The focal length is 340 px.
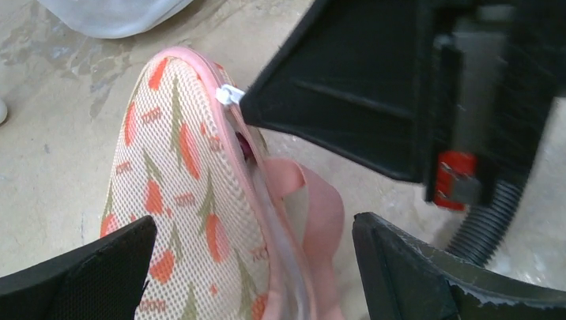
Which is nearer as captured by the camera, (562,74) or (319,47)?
(562,74)

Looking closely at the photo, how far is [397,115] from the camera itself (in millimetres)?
98

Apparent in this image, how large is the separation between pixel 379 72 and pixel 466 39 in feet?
0.12

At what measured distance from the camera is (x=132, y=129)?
0.709 feet

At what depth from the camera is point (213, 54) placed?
1.027 ft

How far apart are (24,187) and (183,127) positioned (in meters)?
0.23

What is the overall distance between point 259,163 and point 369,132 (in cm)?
5.7

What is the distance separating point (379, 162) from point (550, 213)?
19.2 cm

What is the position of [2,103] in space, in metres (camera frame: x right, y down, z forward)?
(-0.277, -0.056, 0.327)

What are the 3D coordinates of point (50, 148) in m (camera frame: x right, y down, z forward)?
(-0.222, -0.011, 0.317)

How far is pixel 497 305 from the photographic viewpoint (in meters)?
0.06

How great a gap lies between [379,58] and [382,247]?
0.220 feet

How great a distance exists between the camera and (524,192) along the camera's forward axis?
23.4 centimetres

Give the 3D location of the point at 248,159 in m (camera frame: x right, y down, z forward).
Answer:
(-0.016, 0.000, 0.156)

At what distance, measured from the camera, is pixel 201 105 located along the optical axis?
164mm

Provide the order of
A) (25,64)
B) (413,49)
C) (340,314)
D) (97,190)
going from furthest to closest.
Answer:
(25,64)
(97,190)
(340,314)
(413,49)

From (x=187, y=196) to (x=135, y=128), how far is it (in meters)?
0.06

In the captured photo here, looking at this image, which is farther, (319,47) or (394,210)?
(394,210)

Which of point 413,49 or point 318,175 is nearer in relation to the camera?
point 413,49

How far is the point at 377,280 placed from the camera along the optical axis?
130 mm

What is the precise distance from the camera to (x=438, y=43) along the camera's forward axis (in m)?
0.07

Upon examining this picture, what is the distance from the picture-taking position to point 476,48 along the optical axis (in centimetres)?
6.7

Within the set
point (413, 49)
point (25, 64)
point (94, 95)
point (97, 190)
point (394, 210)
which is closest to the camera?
point (413, 49)
